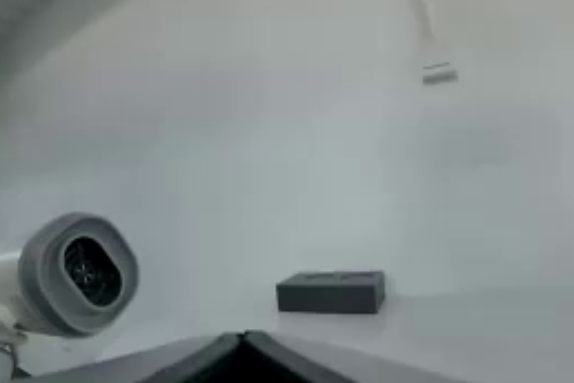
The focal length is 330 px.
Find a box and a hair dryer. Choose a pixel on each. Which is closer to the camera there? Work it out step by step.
Box: pixel (328, 292), depth ≈ 74.2 cm
Hair dryer: pixel (58, 275), depth ≈ 15.9 cm
Depths: 15.9 < 74.2
Closer: hair dryer
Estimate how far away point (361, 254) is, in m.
0.848
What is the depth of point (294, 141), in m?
0.977
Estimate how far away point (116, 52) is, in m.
1.459
